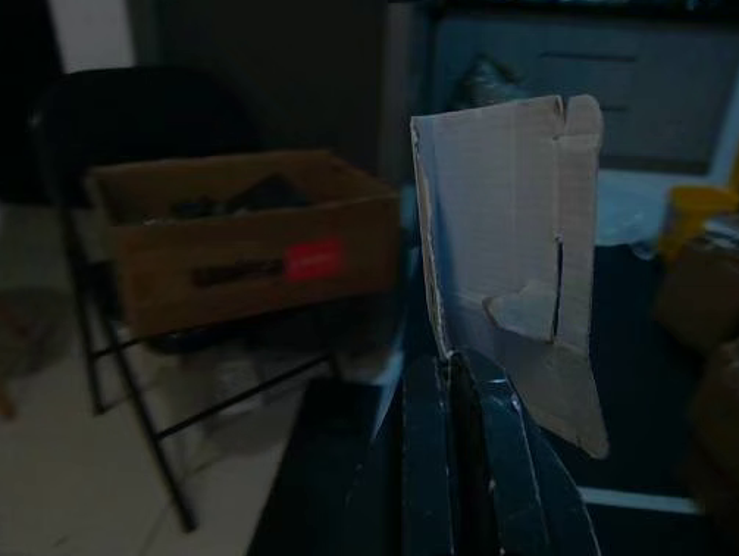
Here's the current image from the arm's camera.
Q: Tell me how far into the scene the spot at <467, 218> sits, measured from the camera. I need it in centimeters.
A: 13.6
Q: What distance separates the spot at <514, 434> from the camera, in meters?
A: 0.076
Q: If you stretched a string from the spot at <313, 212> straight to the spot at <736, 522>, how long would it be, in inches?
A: 34.0
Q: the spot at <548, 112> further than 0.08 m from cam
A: Yes
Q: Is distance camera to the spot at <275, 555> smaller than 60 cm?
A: No
